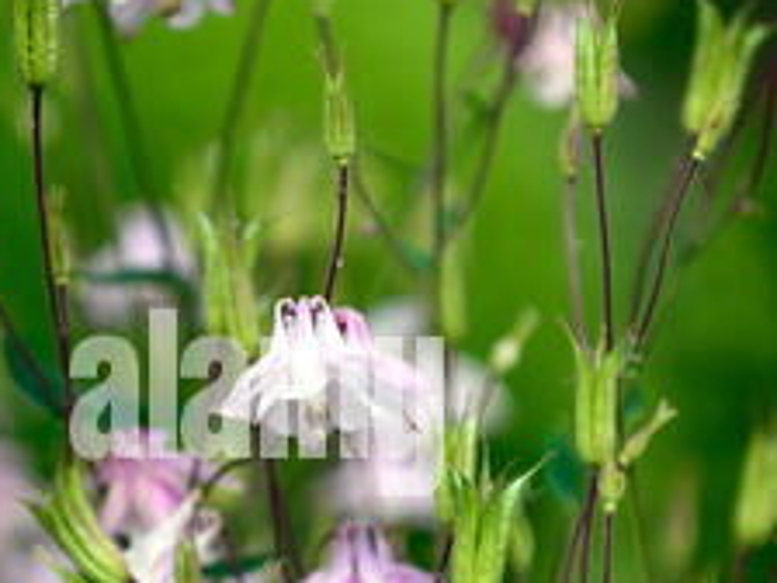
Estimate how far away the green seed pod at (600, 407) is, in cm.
106.3
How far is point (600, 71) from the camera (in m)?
1.07
